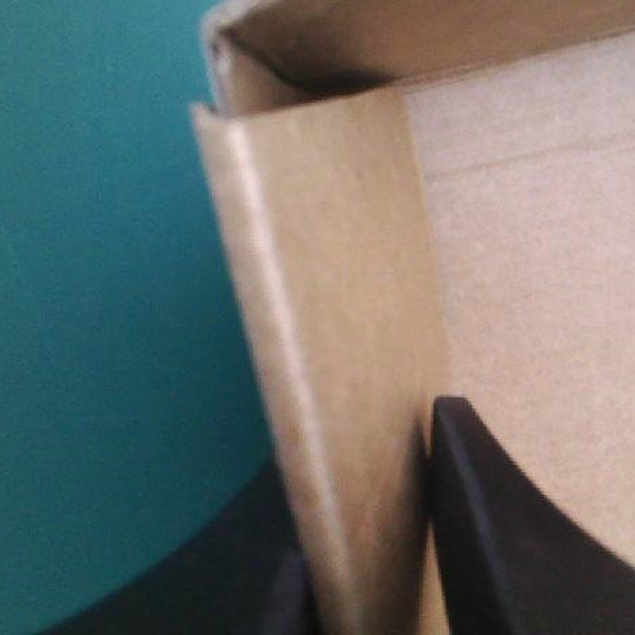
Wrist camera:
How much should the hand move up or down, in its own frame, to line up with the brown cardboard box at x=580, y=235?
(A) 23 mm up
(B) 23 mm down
A
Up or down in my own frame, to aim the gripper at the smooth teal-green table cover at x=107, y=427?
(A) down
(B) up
A
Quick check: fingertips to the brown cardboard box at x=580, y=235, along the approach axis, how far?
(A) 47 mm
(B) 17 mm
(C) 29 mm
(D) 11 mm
A
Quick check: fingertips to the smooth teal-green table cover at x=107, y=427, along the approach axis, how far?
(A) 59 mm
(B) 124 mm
A
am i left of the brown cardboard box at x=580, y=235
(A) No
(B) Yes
B
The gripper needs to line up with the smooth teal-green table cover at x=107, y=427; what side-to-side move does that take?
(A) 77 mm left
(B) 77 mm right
A
